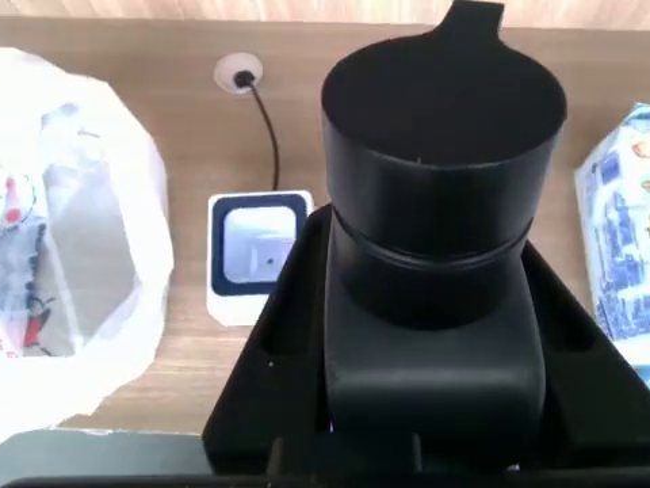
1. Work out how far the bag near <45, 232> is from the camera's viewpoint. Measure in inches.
19.7 in
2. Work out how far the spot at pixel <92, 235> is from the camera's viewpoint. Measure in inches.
19.2 in
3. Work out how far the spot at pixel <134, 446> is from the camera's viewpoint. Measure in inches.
43.2 in
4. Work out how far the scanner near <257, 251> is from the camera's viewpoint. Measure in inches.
16.0 in
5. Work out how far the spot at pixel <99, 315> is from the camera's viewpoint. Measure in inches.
18.2 in
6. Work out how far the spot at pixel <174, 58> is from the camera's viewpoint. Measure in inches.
22.6 in
